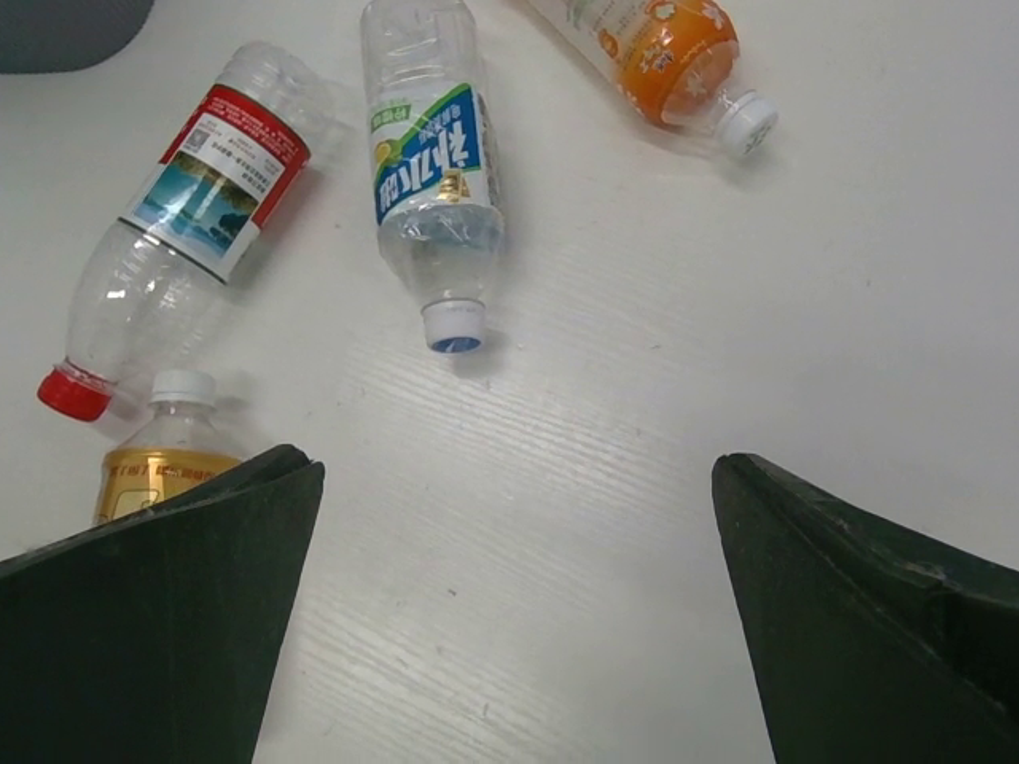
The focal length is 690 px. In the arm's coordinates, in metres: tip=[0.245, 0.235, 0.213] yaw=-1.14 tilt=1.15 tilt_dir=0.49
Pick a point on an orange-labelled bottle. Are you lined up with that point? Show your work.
Orange-labelled bottle: at (658, 43)
Spot straight below the gripper: (569, 524)
Error right in the picture ≈ 0.051 m
Error up in the picture ≈ 0.233 m
Picture right, in the arm's axes = (cos(yaw), sin(yaw)) = (cos(-1.14), sin(-1.14)) = (0.418, -0.909)
Picture up, in the arm's axes = (-sin(yaw), cos(yaw)) = (0.909, 0.418)
Move = error right * picture right + error up * picture up = 0.051 * (0.418, -0.909) + 0.233 * (0.909, 0.418) = (0.233, 0.051) m
New position = tip + move = (0.245, 0.235) + (0.233, 0.051) = (0.478, 0.286) m
Length of the move = sqrt(0.233^2 + 0.051^2) = 0.239 m
Lined up (within 0.02 m)? 0.239 >= 0.02, so no
